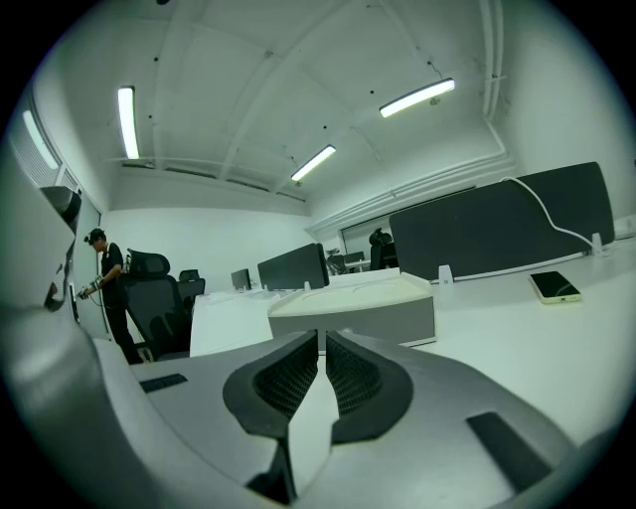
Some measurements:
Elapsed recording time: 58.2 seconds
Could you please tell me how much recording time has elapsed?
58.2 seconds

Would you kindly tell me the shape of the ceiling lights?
They are long, narrow and straight, like bars.

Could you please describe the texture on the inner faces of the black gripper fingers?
Ridged, grid-like texture

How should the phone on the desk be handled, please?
Grip it gently by its side edges and avoid pressing hard on the screen.

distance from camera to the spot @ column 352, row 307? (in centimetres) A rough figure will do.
Approx. 20 centimetres

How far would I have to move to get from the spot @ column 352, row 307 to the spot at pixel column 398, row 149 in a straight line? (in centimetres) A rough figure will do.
Approx. 393 centimetres

